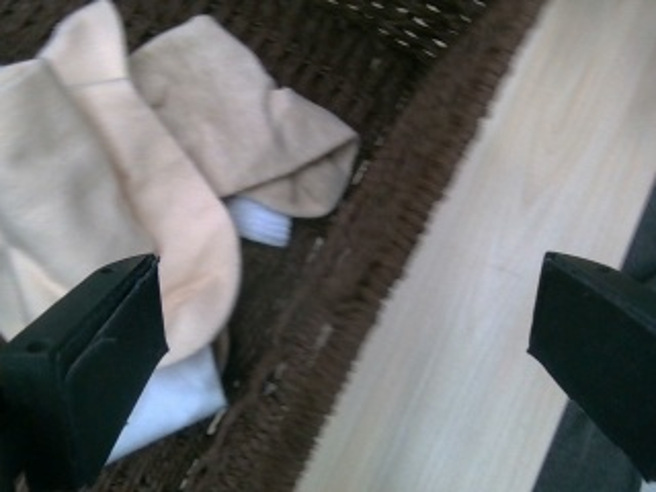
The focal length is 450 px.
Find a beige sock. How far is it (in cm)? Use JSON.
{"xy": [271, 148], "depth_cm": 20.8}
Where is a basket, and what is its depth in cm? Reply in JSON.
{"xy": [398, 62], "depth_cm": 24.8}
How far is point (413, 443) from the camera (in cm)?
23.8
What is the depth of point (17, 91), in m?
0.15
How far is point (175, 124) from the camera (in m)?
0.21
